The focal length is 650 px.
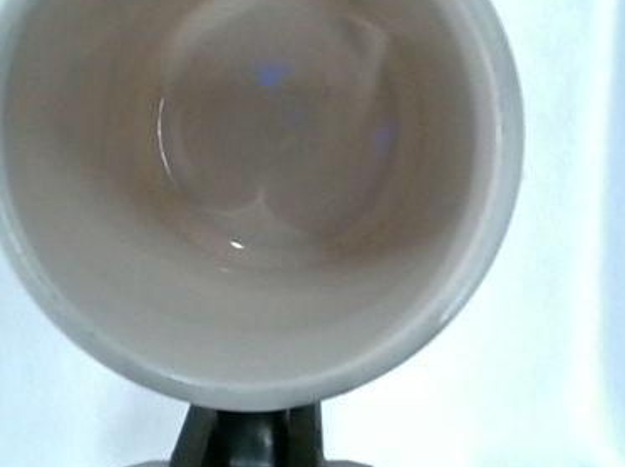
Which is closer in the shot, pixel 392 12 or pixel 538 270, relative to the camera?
pixel 392 12

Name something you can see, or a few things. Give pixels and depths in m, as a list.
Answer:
- cloth (599, 9): 0.281 m

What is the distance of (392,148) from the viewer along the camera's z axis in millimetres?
191

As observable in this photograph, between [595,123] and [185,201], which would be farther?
[595,123]

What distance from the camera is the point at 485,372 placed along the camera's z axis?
0.285 metres

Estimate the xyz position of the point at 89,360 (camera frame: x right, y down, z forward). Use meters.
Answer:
(-0.095, 0.054, 0.277)

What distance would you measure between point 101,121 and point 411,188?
0.088 meters

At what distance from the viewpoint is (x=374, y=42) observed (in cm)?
18.2

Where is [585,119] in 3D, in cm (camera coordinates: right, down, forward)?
(12.0, -5.0, 28.3)

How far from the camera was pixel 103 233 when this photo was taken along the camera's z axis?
5.92 inches

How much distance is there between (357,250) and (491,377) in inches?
5.23

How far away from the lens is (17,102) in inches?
4.89

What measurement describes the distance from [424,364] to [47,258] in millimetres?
195

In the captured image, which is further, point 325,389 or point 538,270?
point 538,270

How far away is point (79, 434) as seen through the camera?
0.912 ft

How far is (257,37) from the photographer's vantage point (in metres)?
0.185

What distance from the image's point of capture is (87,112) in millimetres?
154

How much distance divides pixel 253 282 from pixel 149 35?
0.235 feet
